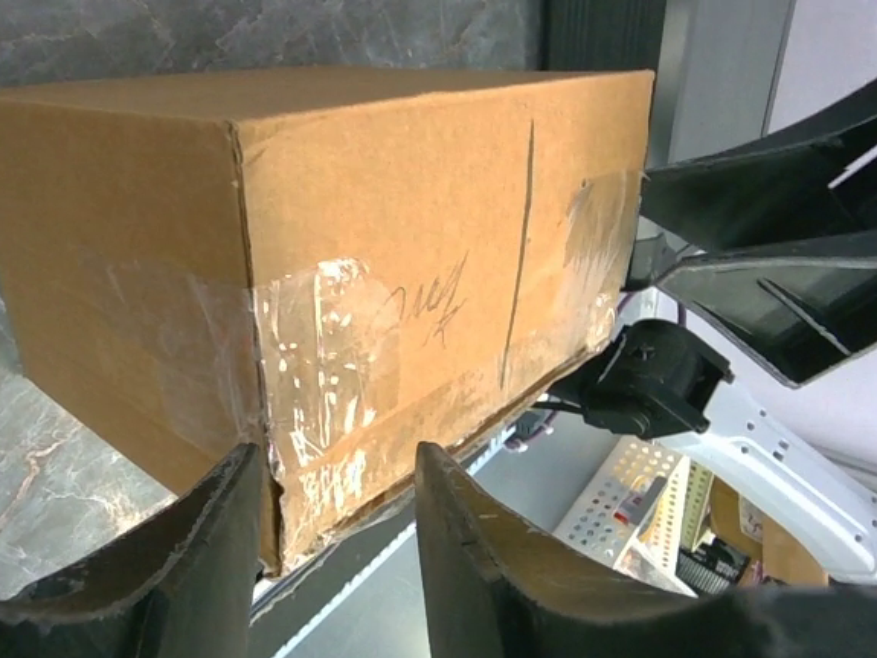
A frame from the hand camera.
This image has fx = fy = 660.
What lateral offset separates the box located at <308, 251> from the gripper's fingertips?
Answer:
left by 0.006 metres
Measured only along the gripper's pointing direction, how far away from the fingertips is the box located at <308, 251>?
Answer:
~0.029 metres
